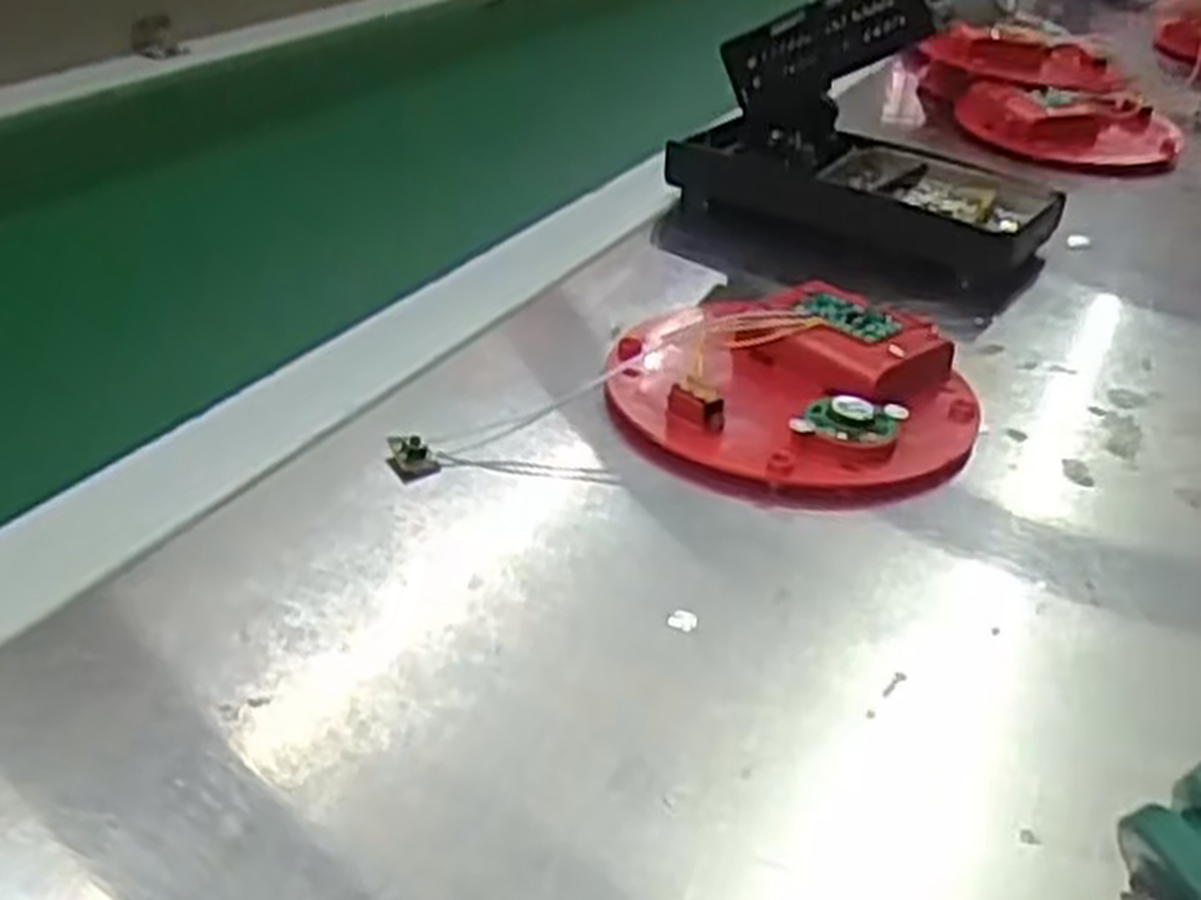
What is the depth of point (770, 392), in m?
0.390
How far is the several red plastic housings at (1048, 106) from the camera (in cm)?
69.8
